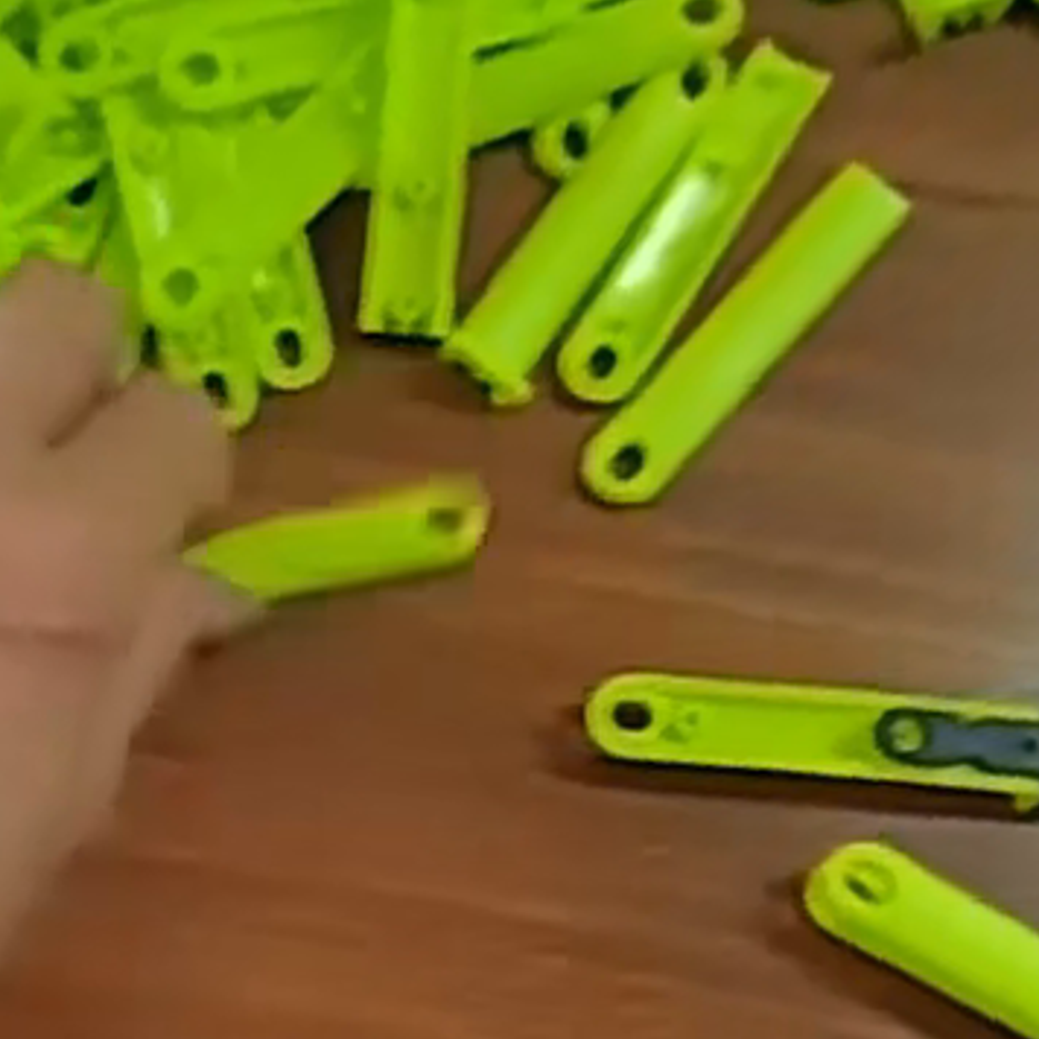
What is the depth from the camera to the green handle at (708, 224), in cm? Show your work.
Edge pixels: (795, 59), (578, 403)
Physical size parallel to the image plane ≈ 7.3 cm
Size in pixels = √((795 - 578)² + (403 - 59)²) = 407 px
Focal length ≈ 1940 px
Distance = focal length × physical size / size in pixels = 1940 × 7.3 / 407 = 34.8 cm
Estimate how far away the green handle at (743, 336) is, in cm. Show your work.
Edge pixels: (886, 184), (595, 501)
Physical size parallel to the image plane ≈ 7.7 cm
Size in pixels = √((886 - 595)² + (501 - 184)²) = 430 px
Distance = focal length × physical size / size in pixels = 1940 × 7.7 / 430 = 34.7 cm
